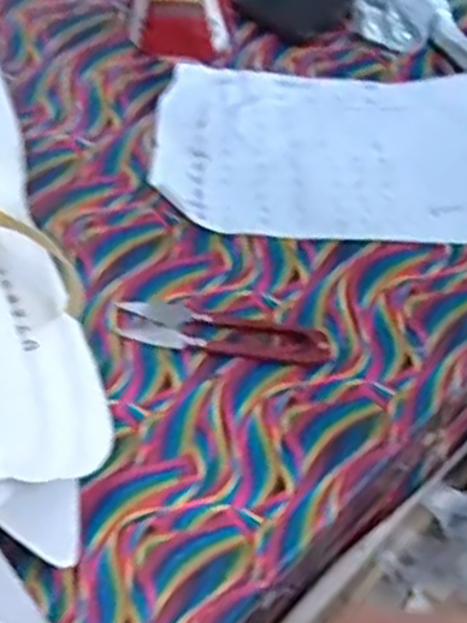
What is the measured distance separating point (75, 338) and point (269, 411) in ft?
0.360

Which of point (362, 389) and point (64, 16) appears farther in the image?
point (64, 16)

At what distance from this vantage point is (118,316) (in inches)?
19.38

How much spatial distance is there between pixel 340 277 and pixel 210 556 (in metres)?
0.182

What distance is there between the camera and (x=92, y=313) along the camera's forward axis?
49.4 cm

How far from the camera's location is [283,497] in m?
0.436

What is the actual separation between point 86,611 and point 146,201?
0.800ft

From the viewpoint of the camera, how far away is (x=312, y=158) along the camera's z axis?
0.560 m

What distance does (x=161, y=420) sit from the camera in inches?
18.10

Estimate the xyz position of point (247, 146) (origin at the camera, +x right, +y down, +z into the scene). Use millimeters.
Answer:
(9, -105, 563)

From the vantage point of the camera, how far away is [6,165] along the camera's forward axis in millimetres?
443

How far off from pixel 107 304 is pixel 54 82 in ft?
0.608

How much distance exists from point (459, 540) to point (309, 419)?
27.59 inches

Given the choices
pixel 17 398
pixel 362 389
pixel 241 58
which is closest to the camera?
pixel 17 398

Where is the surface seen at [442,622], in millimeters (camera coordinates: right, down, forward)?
(81, 121, 343)

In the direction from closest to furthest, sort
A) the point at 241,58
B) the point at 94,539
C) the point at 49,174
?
the point at 94,539
the point at 49,174
the point at 241,58

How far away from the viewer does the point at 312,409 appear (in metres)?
0.462

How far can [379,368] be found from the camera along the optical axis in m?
0.479

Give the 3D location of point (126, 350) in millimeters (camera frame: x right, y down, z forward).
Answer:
(-58, 21, 480)

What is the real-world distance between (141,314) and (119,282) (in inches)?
1.07

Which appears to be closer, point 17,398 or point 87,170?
point 17,398

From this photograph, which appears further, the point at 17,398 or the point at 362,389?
the point at 362,389

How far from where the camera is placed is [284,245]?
52.5 cm
